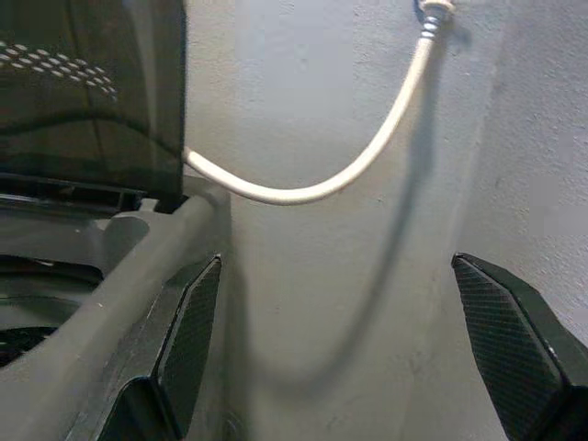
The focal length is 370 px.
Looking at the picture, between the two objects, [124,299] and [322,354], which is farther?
[322,354]

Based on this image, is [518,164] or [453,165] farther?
[453,165]

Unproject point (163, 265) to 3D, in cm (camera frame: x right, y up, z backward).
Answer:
(-11.4, -4.3, -32.5)

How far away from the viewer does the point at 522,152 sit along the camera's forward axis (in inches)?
15.95

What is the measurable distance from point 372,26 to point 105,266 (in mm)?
447

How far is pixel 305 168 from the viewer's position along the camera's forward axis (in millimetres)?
561

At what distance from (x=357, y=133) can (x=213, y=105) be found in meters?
0.214

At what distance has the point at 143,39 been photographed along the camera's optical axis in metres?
0.366

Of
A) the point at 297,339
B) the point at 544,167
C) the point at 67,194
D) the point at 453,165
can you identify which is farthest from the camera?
the point at 297,339

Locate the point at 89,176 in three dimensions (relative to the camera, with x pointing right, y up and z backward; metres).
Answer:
(-0.239, 0.046, -0.431)

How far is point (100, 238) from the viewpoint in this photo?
42.0 centimetres

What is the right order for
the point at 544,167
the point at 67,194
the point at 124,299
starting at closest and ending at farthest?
1. the point at 124,299
2. the point at 544,167
3. the point at 67,194

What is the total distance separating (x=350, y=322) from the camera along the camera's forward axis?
0.657m

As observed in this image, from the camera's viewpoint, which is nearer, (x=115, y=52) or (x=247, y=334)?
(x=115, y=52)

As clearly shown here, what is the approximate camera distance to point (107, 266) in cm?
43.5

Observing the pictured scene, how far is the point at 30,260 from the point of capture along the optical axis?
0.469m

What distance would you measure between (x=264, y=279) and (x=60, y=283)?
0.300 meters

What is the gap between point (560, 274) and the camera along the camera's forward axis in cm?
32.1

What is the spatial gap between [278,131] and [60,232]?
311 millimetres

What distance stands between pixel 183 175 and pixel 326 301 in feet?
1.142

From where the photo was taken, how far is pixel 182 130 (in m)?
0.399

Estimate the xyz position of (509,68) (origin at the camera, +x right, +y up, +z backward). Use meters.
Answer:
(0.260, 0.179, -0.448)

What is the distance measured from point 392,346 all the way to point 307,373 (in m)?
0.171
